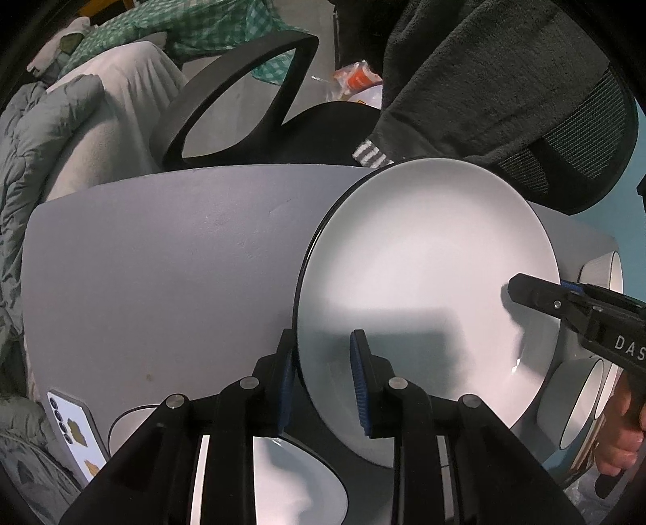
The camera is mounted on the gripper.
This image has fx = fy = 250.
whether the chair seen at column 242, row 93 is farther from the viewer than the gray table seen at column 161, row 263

Yes.

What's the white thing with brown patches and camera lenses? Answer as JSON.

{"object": "phone"}

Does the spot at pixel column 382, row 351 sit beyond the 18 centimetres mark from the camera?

No.

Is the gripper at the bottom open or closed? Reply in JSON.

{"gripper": "open"}

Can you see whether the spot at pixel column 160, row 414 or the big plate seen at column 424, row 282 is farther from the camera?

The big plate seen at column 424, row 282.

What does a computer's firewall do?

It monitors network traffic and blocks connections that break its security rules.

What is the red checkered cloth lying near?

The checkered cloth is green, and it's near the chair.

